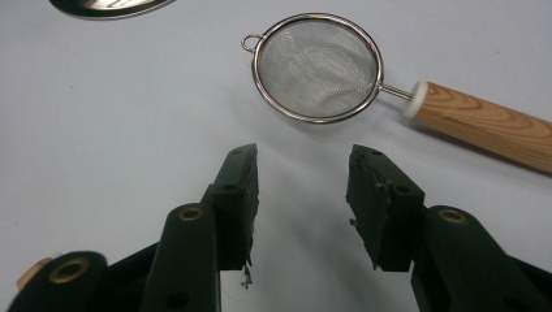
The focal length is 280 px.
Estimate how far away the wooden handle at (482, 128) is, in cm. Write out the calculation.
True size ~ 2.1 cm
Edges: (477, 144), (492, 103)
Size in pixels = sqrt((492 - 477)**2 + (144 - 103)**2) = 44 px
Distance from the camera = focal length * true size / size in pixels = 280 * 2.1 / 44 = 13.4 cm
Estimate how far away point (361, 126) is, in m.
0.164
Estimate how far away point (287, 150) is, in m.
0.160
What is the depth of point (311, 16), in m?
0.160
